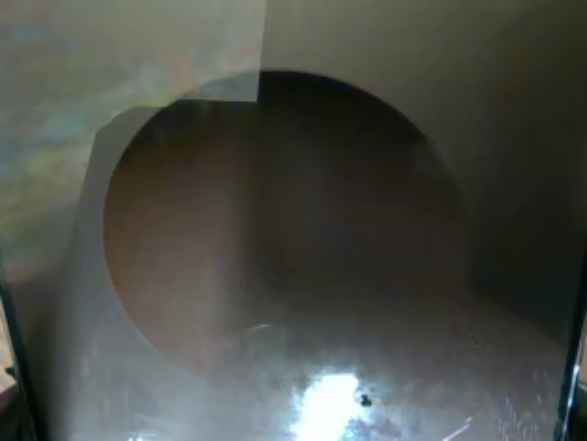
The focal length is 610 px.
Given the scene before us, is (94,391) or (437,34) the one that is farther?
(94,391)

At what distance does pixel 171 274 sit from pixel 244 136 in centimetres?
2.1

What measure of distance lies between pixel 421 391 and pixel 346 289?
1.9cm

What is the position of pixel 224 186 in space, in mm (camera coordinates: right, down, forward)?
(-9, -4, 76)

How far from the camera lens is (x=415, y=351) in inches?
3.27

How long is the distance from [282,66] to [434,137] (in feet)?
0.065

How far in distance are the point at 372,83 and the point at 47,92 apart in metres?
0.039

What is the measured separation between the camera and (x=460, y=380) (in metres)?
0.084

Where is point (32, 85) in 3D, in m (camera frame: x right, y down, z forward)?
(-0.031, -0.016, 0.073)

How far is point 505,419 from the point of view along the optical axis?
0.283 feet

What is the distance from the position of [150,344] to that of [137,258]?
0.013 m

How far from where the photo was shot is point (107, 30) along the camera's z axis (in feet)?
0.231

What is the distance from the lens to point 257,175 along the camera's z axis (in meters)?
0.075

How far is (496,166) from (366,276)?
0.070ft

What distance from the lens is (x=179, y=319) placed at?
83 millimetres

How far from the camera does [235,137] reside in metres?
0.074

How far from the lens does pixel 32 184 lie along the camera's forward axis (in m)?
0.077

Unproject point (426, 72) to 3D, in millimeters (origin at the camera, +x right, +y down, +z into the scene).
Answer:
(15, -17, 69)

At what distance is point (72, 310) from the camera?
3.28 inches
